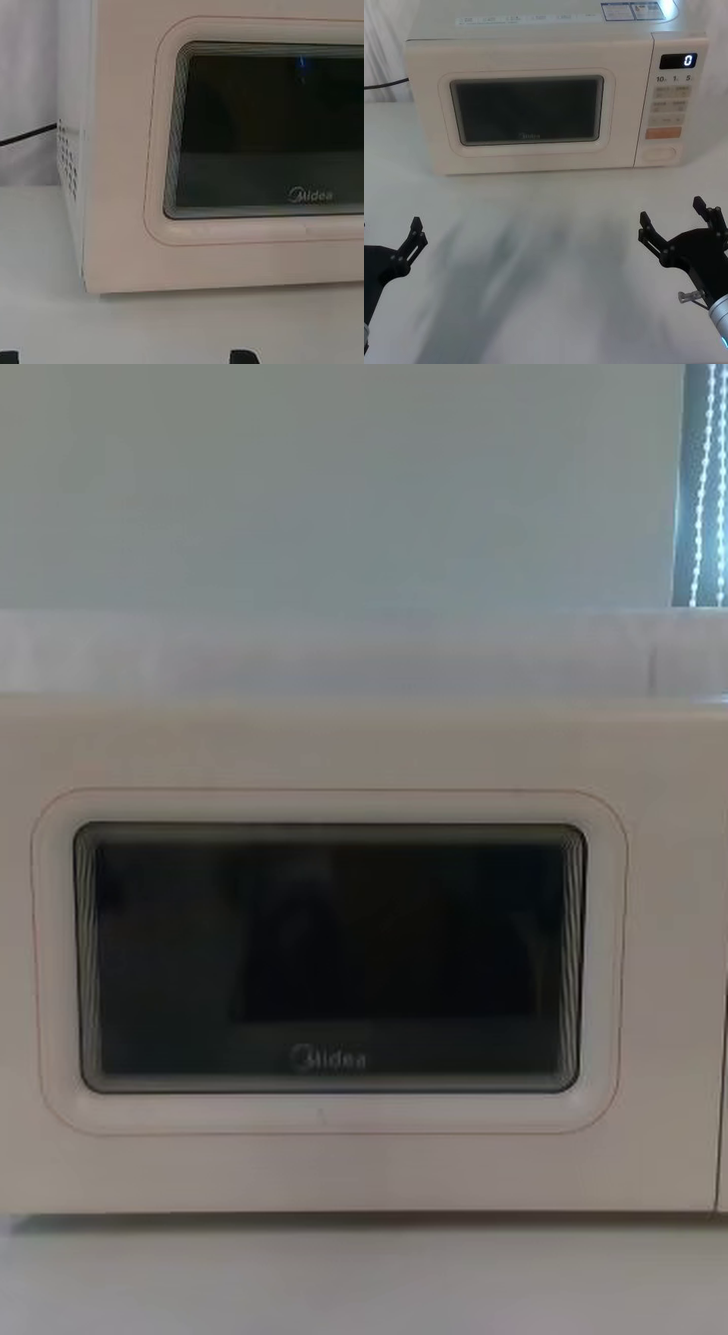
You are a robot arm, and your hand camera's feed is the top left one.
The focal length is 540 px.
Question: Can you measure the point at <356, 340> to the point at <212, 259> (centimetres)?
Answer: Close to 11.5 cm.

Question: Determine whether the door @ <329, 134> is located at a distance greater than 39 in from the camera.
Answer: no

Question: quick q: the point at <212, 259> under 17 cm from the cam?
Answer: no

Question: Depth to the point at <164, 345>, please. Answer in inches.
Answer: It's 14.8 in away.

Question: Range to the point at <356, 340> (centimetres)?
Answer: That's 40.5 cm.

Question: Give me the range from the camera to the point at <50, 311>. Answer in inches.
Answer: About 15.7 in.

